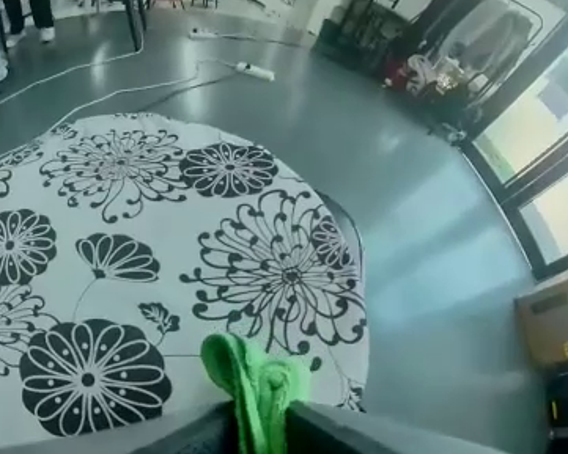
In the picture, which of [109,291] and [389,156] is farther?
[389,156]

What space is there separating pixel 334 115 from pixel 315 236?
4.630 feet

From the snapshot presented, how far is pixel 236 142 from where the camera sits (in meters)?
0.257

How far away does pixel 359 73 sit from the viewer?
7.645 ft

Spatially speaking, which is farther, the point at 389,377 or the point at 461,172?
the point at 461,172

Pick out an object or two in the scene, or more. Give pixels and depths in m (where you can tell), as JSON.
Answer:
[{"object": "floral tablecloth", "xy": [126, 252], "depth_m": 0.156}, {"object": "cloth", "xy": [257, 439]}]

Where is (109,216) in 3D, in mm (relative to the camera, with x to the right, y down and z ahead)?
(-140, -15, 167)

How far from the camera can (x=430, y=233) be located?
1.112m

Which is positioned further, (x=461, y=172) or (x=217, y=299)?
(x=461, y=172)

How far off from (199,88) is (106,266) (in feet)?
4.112

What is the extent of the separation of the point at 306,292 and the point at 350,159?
1.115 m

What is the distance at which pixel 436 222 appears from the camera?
1197mm

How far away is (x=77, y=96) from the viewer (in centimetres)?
85.6

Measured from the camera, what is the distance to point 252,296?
0.168 meters

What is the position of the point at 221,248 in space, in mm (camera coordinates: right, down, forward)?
(-49, 16, 182)

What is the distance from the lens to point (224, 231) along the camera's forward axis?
0.191 meters

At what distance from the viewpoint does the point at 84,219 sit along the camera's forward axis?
0.158 meters

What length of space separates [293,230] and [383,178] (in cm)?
113.8
